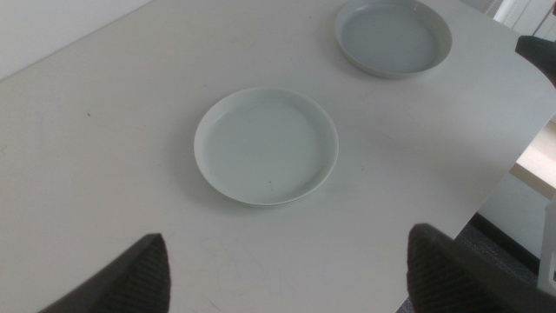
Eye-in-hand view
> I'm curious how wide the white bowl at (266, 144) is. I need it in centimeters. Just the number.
18.7
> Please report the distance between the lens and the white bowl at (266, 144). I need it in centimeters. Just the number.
53.5
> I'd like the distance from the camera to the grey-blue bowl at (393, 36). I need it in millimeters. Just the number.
663
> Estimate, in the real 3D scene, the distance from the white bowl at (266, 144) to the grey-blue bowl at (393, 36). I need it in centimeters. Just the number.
30.8
